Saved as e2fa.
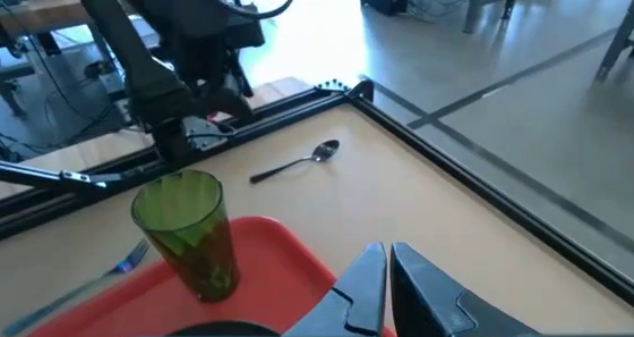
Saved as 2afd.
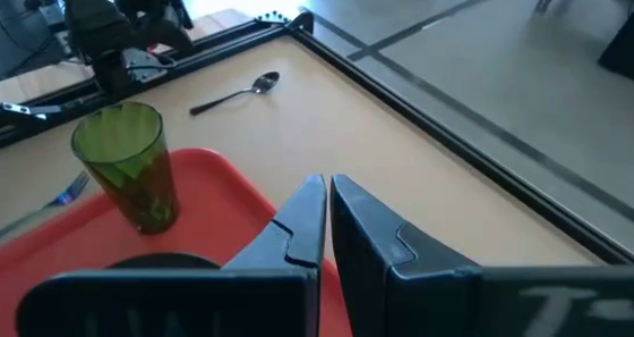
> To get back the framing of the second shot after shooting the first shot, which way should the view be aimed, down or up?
down
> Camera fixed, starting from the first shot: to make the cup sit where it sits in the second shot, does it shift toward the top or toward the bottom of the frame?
toward the top
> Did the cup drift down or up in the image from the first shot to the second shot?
up
